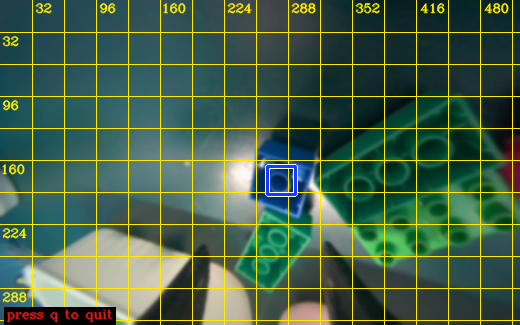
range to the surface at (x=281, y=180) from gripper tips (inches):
1.5
